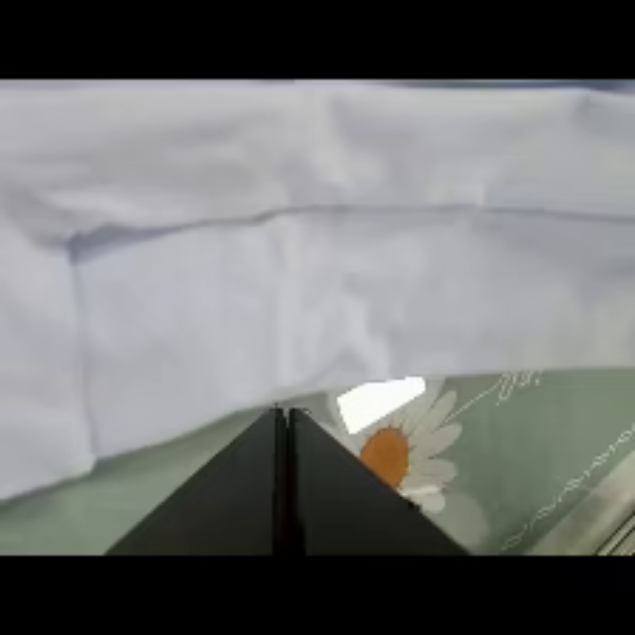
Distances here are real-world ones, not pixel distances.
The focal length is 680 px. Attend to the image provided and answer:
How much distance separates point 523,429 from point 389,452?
112mm

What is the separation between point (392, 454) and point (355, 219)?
12.3 centimetres

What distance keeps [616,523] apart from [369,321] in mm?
312

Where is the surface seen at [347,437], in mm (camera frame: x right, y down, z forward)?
(24, 52, 324)

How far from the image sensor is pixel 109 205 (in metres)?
0.235

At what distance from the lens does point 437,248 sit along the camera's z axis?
0.338 m

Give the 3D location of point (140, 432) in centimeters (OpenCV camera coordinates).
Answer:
(-5.9, 3.9, 25.7)

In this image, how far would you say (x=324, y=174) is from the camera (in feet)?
0.947

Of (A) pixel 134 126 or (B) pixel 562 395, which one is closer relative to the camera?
(A) pixel 134 126

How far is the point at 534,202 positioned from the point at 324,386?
0.167m

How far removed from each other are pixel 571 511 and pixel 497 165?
0.250 metres

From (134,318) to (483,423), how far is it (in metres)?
0.223

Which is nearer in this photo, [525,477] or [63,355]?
[63,355]

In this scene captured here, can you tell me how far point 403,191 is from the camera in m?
0.318

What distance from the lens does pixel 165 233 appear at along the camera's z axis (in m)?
0.249

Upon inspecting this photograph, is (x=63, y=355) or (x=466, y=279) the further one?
(x=466, y=279)

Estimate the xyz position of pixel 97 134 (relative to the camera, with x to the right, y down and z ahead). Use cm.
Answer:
(-6.7, -6.5, 22.9)

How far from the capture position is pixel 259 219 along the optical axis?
27.3cm

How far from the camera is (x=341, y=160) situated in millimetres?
293

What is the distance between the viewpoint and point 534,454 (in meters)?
0.423

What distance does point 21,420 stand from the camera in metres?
0.230
